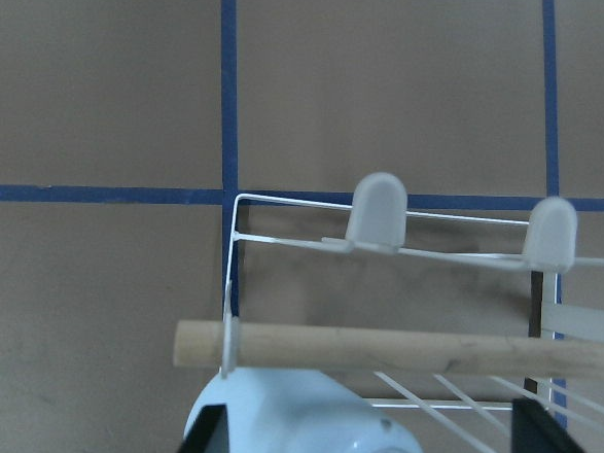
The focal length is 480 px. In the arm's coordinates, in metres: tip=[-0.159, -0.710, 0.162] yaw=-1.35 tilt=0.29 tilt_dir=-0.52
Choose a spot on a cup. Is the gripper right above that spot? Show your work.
Cup: pixel (309, 437)
Where the gripper would land: (340, 388)
Gap right in the picture ~ -0.016 m
Gap up in the picture ~ -0.013 m
Picture right, in the arm's axes = (cos(yaw), sin(yaw)) = (cos(-1.35), sin(-1.35)) = (0.219, -0.976)
Picture up, in the arm's axes = (-sin(yaw), cos(yaw)) = (0.976, 0.219)
Move = gap right * picture right + gap up * picture up = -0.016 * (0.219, -0.976) + (-0.013) * (0.976, 0.219) = (-0.016, 0.013) m
New position = tip + move = (-0.159, -0.710) + (-0.016, 0.013) = (-0.175, -0.697) m
Length of the move = sqrt((-0.016)**2 + 0.013**2) = 0.021 m
Lined up (within 0.02 m)? 0.021 >= 0.02, so no
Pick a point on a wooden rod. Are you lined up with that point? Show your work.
Wooden rod: pixel (412, 349)
Where the gripper would land: (340, 388)
Gap right in the picture ~ 0.011 m
Gap up in the picture ~ 0.022 m
Picture right, in the arm's axes = (cos(yaw), sin(yaw)) = (cos(-1.35), sin(-1.35)) = (0.219, -0.976)
Picture up, in the arm's axes = (-sin(yaw), cos(yaw)) = (0.976, 0.219)
Move = gap right * picture right + gap up * picture up = 0.011 * (0.219, -0.976) + 0.022 * (0.976, 0.219) = (0.024, -0.006) m
New position = tip + move = (-0.159, -0.710) + (0.024, -0.006) = (-0.135, -0.716) m
Length of the move = sqrt(0.024**2 + (-0.006)**2) = 0.025 m
Lined up (within 0.02 m)? 0.025 >= 0.02, so no
